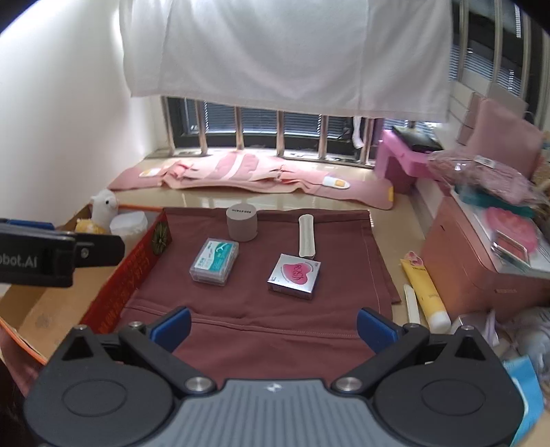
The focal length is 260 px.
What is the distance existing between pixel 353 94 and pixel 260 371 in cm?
64.6

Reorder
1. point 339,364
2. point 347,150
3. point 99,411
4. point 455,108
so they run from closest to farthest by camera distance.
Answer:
point 99,411, point 339,364, point 455,108, point 347,150

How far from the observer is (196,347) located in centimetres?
30.1

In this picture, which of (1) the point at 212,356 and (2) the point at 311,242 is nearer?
(1) the point at 212,356

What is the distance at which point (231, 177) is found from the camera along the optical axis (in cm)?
64.4

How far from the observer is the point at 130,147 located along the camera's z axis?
2.485 ft

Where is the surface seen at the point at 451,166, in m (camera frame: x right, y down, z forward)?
(0.279, -0.130, 0.318)

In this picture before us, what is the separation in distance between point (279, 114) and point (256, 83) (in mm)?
129

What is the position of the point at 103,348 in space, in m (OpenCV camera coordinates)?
(-0.055, 0.032, 0.064)

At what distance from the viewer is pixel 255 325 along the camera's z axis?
0.329 meters

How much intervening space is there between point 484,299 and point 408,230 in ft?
0.853

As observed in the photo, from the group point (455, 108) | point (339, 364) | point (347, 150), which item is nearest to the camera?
point (339, 364)

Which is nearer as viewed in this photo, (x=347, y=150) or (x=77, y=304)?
(x=77, y=304)

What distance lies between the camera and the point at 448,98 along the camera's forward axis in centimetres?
47.2

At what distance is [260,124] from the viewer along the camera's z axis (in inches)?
32.14

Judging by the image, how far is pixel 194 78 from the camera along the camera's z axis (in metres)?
0.577

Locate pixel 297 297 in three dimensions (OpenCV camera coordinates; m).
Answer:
(0.033, 0.069, 0.365)

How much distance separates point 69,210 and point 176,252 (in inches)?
17.00

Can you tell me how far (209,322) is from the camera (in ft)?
1.083

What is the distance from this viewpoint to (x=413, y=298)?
0.344m

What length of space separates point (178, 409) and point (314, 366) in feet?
0.886

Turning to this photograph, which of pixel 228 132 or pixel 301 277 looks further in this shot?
pixel 228 132

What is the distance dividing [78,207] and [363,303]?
766 mm
